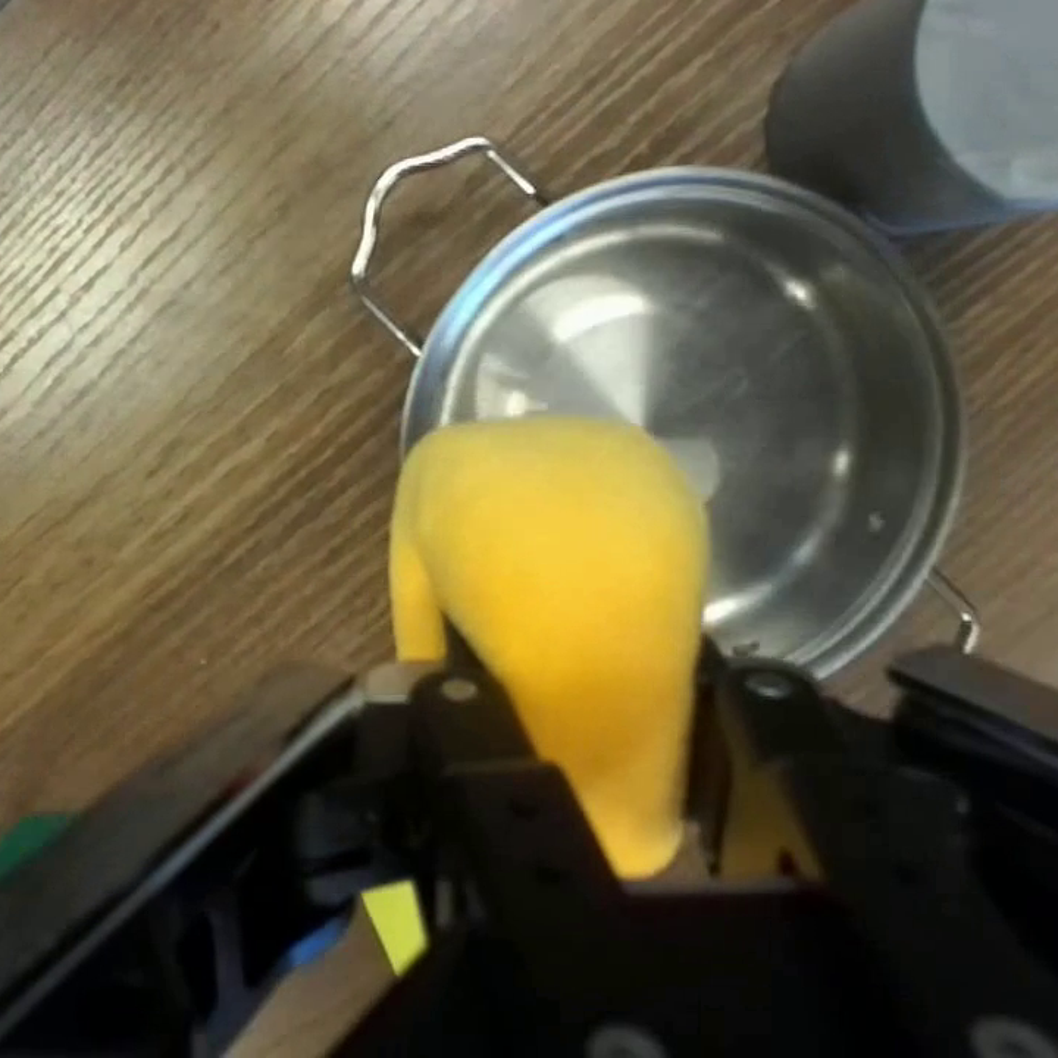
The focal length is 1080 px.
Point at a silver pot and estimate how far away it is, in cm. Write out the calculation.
Pixel: (695, 306)
Edges: (381, 175), (945, 532)
Size in the image = sqrt((945 - 381)^2 + (532 - 175)^2) = 667 px
Real size ≈ 13.3 cm
Distance = focal length * real size / size in the image = 1080 * 13.3 / 667 = 21.5 cm
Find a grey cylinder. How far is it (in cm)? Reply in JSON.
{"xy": [969, 112], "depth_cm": 15.1}
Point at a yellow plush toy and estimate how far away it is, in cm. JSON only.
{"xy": [498, 553], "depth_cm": 14.9}
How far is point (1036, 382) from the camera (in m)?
0.225
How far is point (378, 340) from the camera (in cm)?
22.9
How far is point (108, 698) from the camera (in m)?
0.248
